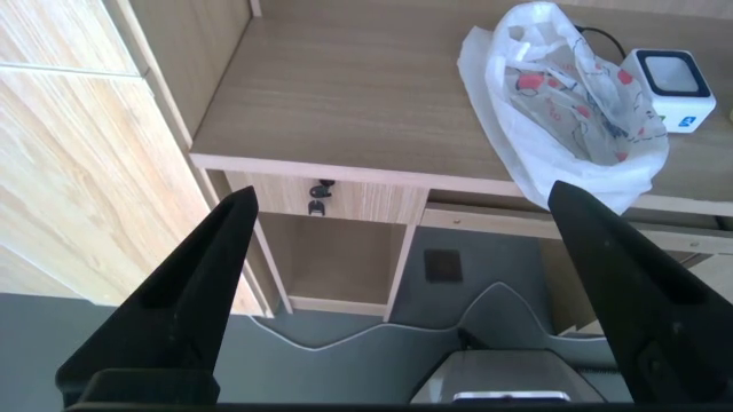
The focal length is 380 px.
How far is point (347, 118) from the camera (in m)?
0.514
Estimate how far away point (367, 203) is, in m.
0.545
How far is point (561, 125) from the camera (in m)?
0.543
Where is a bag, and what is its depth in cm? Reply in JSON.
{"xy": [573, 97], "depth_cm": 57.2}
